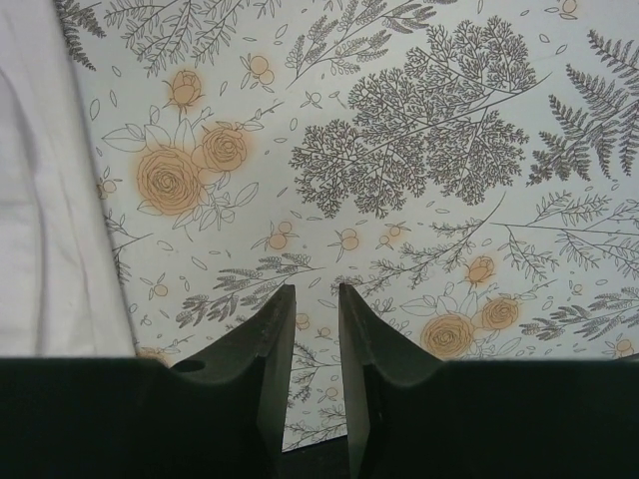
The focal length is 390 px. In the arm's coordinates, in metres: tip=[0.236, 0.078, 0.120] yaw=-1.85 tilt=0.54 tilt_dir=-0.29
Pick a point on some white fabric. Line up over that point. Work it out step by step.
White fabric: at (61, 294)
Spot straight below the gripper: (317, 217)
Error right in the picture ≈ -0.178 m
Error up in the picture ≈ -0.054 m
Picture right, in the arm's axes = (cos(yaw), sin(yaw)) = (cos(-1.85), sin(-1.85)) = (-0.276, -0.961)
Picture up, in the arm's axes = (-sin(yaw), cos(yaw)) = (0.961, -0.276)
Move = error right × picture right + error up × picture up = -0.178 × (-0.276, -0.961) + (-0.054) × (0.961, -0.276) = (-0.003, 0.186) m
Target = tip + move = (0.236, 0.078) + (-0.003, 0.186) = (0.233, 0.264) m
Length of the move = √((-0.003)² + 0.186²) = 0.186 m
Already lined up (within 0.02 m)? 0.186 ≥ 0.02, so no
